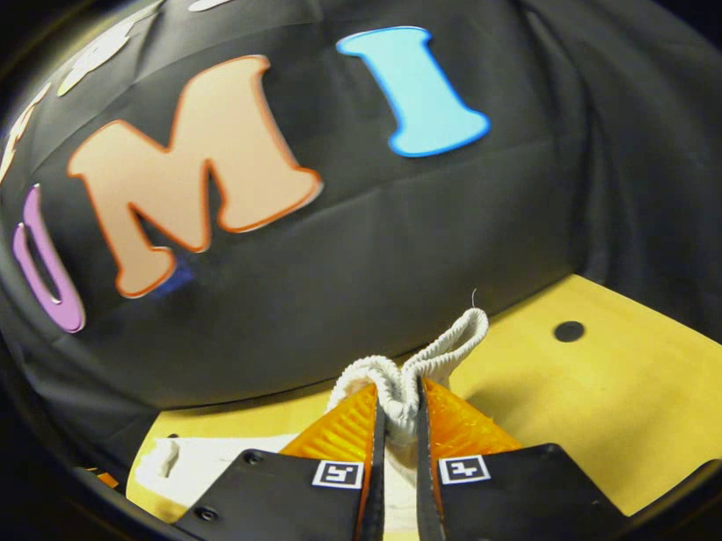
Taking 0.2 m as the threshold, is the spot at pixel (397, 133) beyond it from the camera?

yep

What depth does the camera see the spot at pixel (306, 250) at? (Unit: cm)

approx. 33.5 cm

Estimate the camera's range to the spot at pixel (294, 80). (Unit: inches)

approx. 10.2 in

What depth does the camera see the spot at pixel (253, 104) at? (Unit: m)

approx. 0.262 m

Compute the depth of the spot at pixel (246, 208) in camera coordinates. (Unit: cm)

approx. 31.2 cm

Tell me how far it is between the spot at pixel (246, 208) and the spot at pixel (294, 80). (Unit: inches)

approx. 7.5 in

